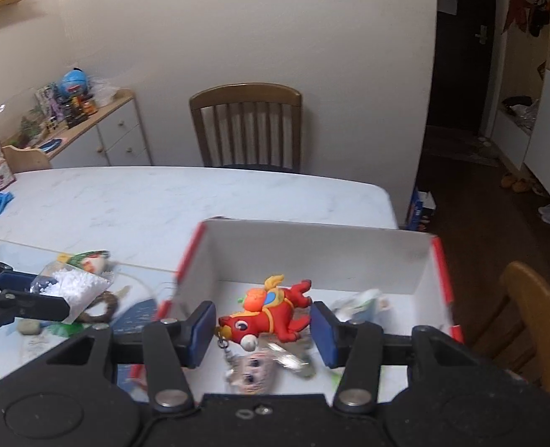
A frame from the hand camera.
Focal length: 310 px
- Looking at this photo, what's the depth of point 74,244 (m)? Roughly is fine. Answer in JSON.
- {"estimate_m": 0.5}
- what depth is point 454,223 at
Report lengths in m. Roughly is fine. Answer in JSON.
- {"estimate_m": 1.6}
- Which one is closer up, point 321,190 or point 303,236? Answer in JSON.
- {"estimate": "point 303,236"}
- Please tell me the depth of point 419,230 as seen from the camera. Report lengths in m. Roughly is fine. Answer in JSON.
- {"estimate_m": 1.5}
- Checking: how far is point 398,187 from point 303,236 (m)? Roughly is fine. Answer in JSON.
- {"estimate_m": 1.2}
- Say the depth of point 398,187. Report lengths in m. Roughly is fine. Answer in JSON.
- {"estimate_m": 1.4}
- At what distance from the camera does point 507,147 appear (m)? Roughly is fine. Answer in JSON.
- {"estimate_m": 2.1}
